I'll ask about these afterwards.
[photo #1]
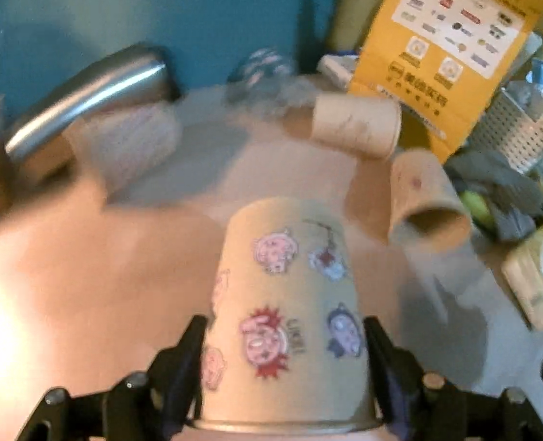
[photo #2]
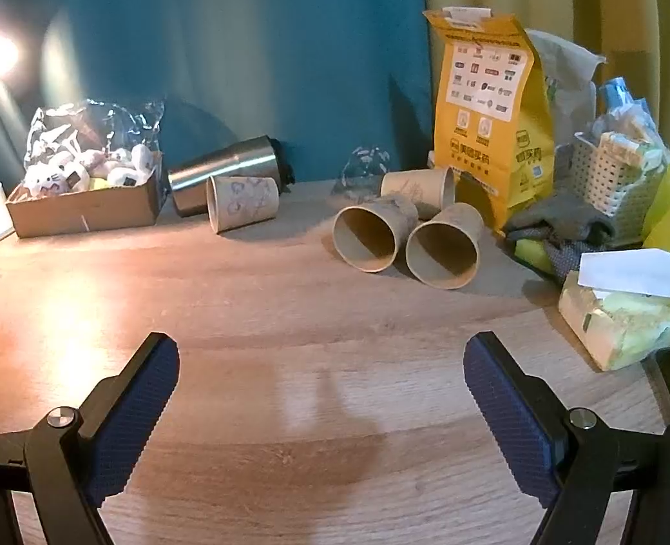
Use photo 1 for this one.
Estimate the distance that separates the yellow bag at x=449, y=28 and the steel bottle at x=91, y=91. 33.5 centimeters.
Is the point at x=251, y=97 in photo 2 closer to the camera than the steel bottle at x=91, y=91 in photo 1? Nope.
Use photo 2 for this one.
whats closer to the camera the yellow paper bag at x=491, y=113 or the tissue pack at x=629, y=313 The tissue pack.
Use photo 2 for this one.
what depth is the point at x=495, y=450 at 24.0 centimeters.
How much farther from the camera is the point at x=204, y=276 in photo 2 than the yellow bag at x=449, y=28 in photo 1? 21.5 centimeters.
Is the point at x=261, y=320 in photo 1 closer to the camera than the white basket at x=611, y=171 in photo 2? Yep.
